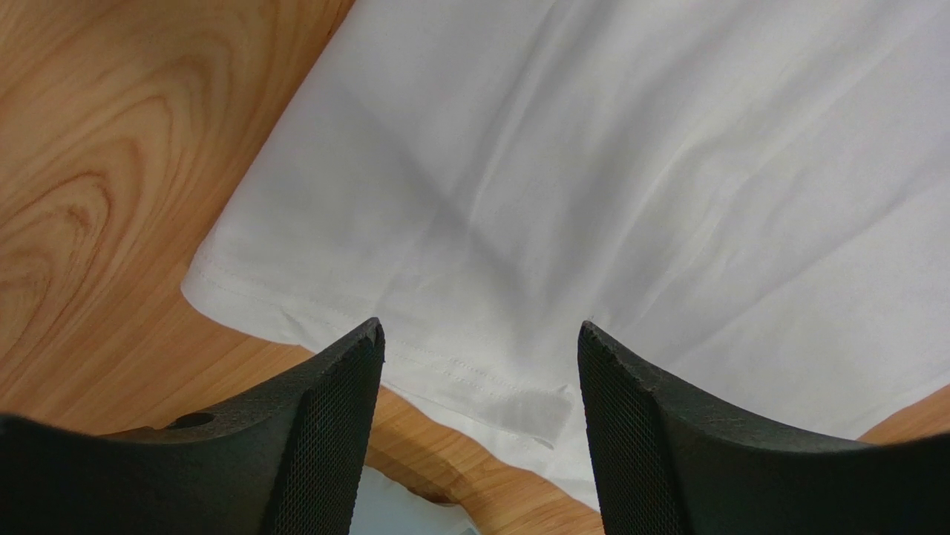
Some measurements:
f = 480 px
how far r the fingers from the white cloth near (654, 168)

0.086 m

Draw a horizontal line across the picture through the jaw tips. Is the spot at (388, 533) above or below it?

below

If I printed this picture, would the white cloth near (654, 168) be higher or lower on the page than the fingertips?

higher

